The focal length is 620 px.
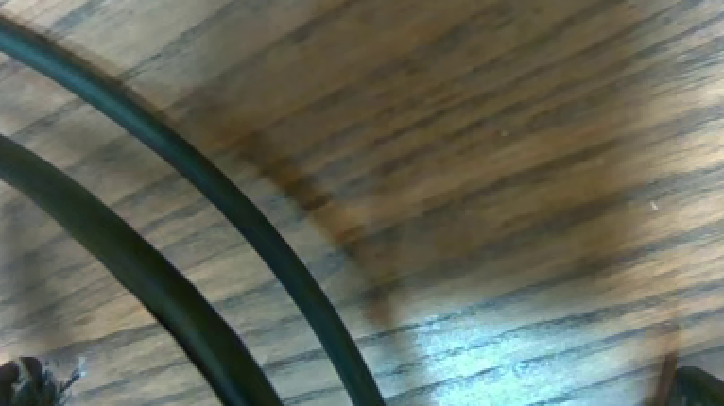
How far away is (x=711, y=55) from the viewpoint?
0.266 feet

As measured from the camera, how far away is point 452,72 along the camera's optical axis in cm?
8.5

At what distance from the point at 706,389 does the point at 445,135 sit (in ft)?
0.169

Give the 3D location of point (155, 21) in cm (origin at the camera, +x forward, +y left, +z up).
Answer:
(8.5, 2.9, 2.6)

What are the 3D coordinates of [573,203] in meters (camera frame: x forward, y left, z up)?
(0.090, -0.031, 0.000)

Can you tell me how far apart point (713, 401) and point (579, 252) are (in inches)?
1.04

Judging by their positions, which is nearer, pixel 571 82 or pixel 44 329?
pixel 571 82

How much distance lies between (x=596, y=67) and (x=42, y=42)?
7.9 centimetres

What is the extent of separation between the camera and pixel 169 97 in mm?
89

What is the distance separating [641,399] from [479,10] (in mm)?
68

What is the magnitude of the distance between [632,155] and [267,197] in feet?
0.176

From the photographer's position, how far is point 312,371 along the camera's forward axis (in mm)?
104

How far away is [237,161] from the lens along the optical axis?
0.301 ft

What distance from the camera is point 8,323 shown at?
105 millimetres

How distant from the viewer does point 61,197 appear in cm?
9.3

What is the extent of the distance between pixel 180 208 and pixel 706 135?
0.255ft

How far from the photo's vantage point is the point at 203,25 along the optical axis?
8.5 cm

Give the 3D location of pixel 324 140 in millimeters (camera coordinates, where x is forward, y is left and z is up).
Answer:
(90, 5, 9)

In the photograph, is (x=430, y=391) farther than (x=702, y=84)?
Yes

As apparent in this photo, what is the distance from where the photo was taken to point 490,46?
0.083 m
